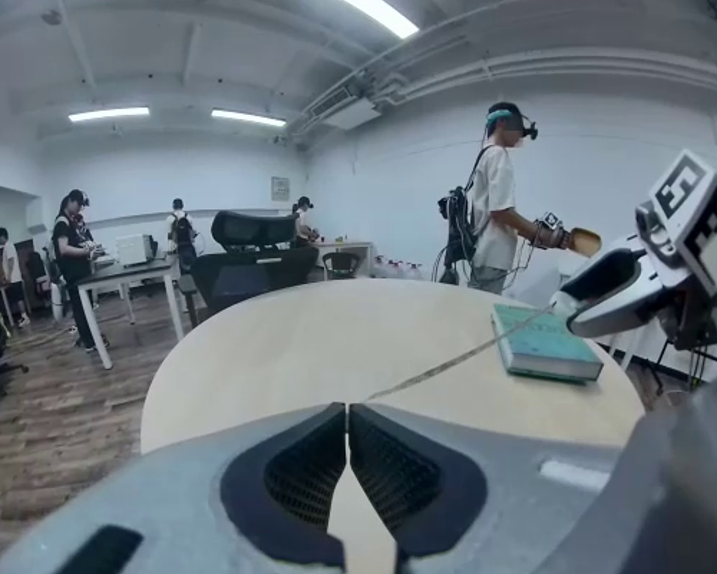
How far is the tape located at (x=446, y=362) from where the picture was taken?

about 35 cm

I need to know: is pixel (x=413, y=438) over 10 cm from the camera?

no

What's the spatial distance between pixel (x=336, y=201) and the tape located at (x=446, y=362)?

about 412 cm

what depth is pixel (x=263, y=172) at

about 391 cm

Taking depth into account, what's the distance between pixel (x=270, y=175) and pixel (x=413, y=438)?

about 496 cm

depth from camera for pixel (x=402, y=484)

about 6 cm

